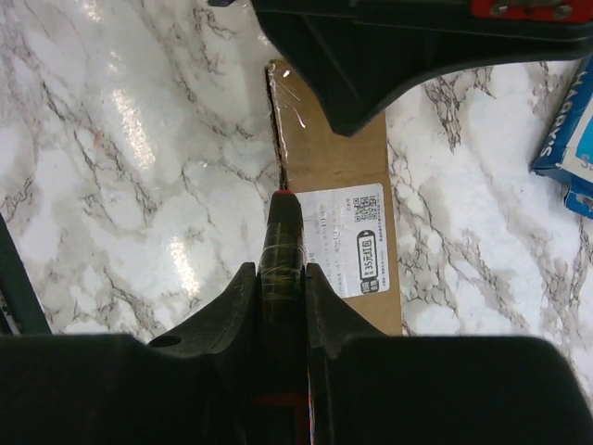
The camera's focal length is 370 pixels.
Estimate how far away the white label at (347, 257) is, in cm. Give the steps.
True size ≈ 7.4 cm
Endpoints: (339, 189), (352, 295)
Size in the image = √((352 − 339)² + (295 − 189)²) = 107 px
Depth = focal length × true size ÷ size in the image = 370 × 7.4 ÷ 107 = 25.6 cm
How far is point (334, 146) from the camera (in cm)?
23.0
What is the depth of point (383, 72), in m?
0.128
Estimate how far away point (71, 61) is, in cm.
27.4
